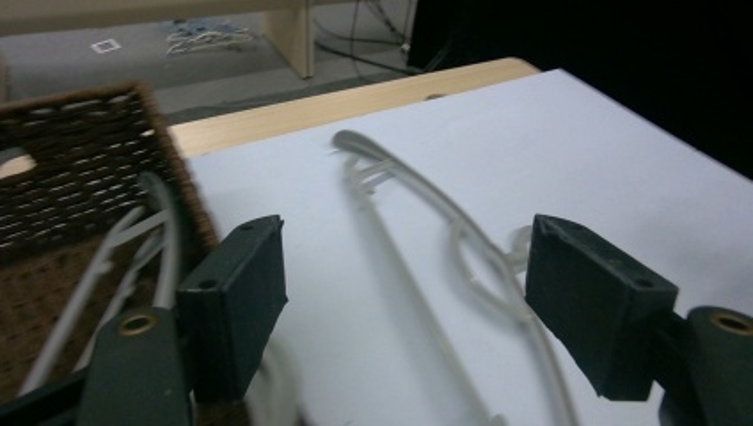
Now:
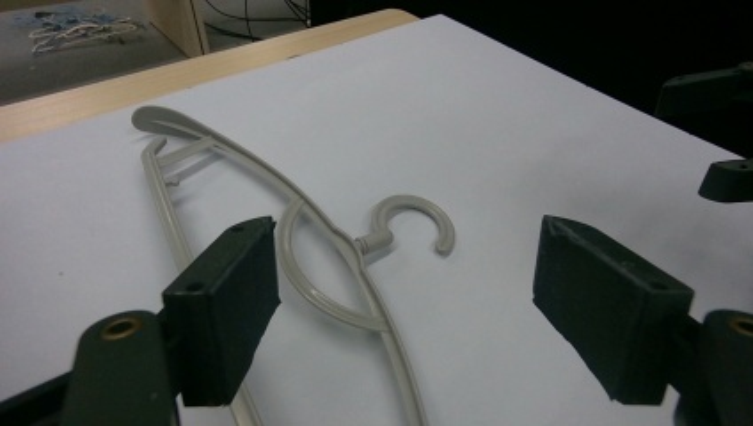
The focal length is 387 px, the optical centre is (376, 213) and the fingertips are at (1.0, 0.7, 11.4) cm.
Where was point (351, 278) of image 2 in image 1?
[502, 281]
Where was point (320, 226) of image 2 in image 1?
[476, 240]
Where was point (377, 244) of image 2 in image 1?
[521, 259]
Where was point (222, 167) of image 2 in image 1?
[394, 184]
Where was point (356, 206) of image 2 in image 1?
[499, 229]
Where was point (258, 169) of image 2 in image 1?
[426, 189]
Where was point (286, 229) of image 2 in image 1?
[455, 240]
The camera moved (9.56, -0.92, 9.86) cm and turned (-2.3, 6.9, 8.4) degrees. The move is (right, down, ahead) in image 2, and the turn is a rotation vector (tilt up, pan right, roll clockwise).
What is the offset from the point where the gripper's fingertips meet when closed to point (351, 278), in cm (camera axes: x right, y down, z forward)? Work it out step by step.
Same point in image 1: (502, 281)
Lens distortion: small
Without the rotation = (502, 281) rotated by (2.3, -6.9, -8.4) degrees = (459, 248)
Shift in x = 459 − 351 = 108 px
Pixels from centre = 459 − 376 = 83 px
Depth = (focal length × move right − pixels from centre × move ahead) ÷ shift = (387 × 9.56 − 83 × 9.86) ÷ 108 = (3699.72 − 818.38) ÷ 108 = 2881.34 ÷ 108 = 26.7 cm
Right of the camera = (x − centre x) × depth ÷ focal length = (351 − 376) × 26.7 ÷ 387 = -1.7 cm
Down from the camera = (y − centre y) × depth ÷ focal length = (278 − 213) × 26.7 ÷ 387 = 4.5 cm
Offset = (right, down, depth) − fingertips = (-1.7, 4.5, 26.7) − (1.0, 0.7, 11.4) = (-2.7, 3.8, 15.3) cm
If I closed now, would that point be between the fingertips? no
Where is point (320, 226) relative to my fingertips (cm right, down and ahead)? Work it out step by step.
Same point in image 1: (476, 240)
Lens distortion: small
Without the rotation = (476, 240) rotated by (2.3, -6.9, -8.4) degrees = (429, 213)
Shift in x = 429 − 320 = 109 px
Pixels from centre = 429 − 376 = 53 px
Depth = (focal length × move right − pixels from centre × move ahead) ÷ shift = (387 × 9.56 − 53 × 9.86) ÷ 109 = (3699.72 − 522.58) ÷ 109 = 3177.14 ÷ 109 = 29.1 cm
Right of the camera = (x − centre x) × depth ÷ focal length = (320 − 376) × 29.1 ÷ 387 = -4.2 cm
Down from the camera = (y − centre y) × depth ÷ focal length = (226 − 213) × 29.1 ÷ 387 = 1.0 cm
Offset = (right, down, depth) − fingertips = (-4.2, 1.0, 29.1) − (1.0, 0.7, 11.4) = (-5.2, 0.3, 17.7) cm
If I closed now, would that point be between the fingertips? no
